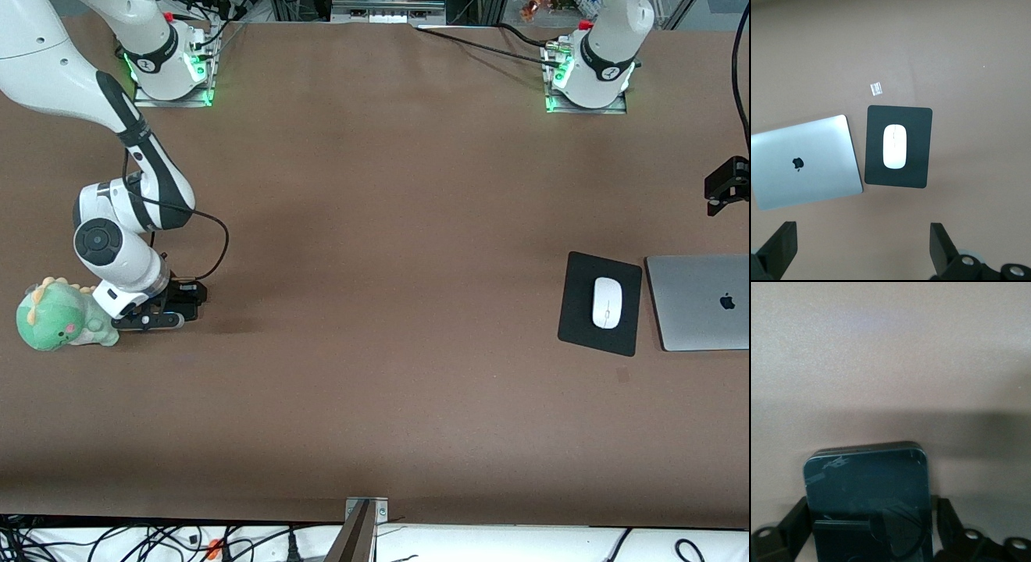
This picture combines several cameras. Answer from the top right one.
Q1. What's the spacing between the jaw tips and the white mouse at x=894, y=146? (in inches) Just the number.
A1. 16.7

